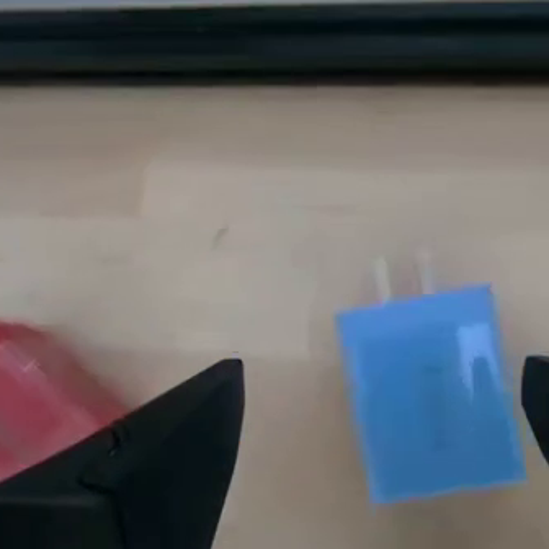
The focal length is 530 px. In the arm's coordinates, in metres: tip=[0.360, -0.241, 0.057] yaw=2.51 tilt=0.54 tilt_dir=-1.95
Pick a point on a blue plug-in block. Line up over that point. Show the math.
Blue plug-in block: at (420, 345)
Going straight down, the gripper lands at: (398, 380)
Offset right in the image ~ 0.006 m
Offset up in the image ~ 0.009 m
Image right, in the arm's axes = (cos(yaw), sin(yaw)) = (cos(2.51), sin(2.51)) = (-0.807, 0.590)
Image up, in the arm's axes = (-sin(yaw), cos(yaw)) = (-0.590, -0.807)
Move = offset right * image right + offset up * image up = 0.006 * (-0.807, 0.590) + 0.009 * (-0.590, -0.807) = (-0.010, -0.004) m
Goal = tip + move = (0.360, -0.241) + (-0.010, -0.004) = (0.350, -0.245) m
Distance to move = sqrt((-0.010)**2 + (-0.004)**2) = 0.011 m
Lined up before moving (within 0.02 m)? 0.011 < 0.02, so yes
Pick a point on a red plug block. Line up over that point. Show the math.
Red plug block: at (10, 402)
Going straight down, the gripper lands at: (398, 380)
Offset right in the image ~ -0.119 m
Offset up in the image ~ -0.008 m
Image right, in the arm's axes = (cos(yaw), sin(yaw)) = (cos(2.51), sin(2.51)) = (-0.807, 0.590)
Image up, in the arm's axes = (-sin(yaw), cos(yaw)) = (-0.590, -0.807)
Move = offset right * image right + offset up * image up = -0.119 * (-0.807, 0.590) + (-0.008) * (-0.590, -0.807) = (0.101, -0.064) m
Goal = tip + move = (0.360, -0.241) + (0.101, -0.064) = (0.461, -0.305) m
Distance to move = sqrt(0.101**2 + (-0.064)**2) = 0.120 m
Lined up before moving (within 0.02 m)? 0.120 >= 0.02, so no
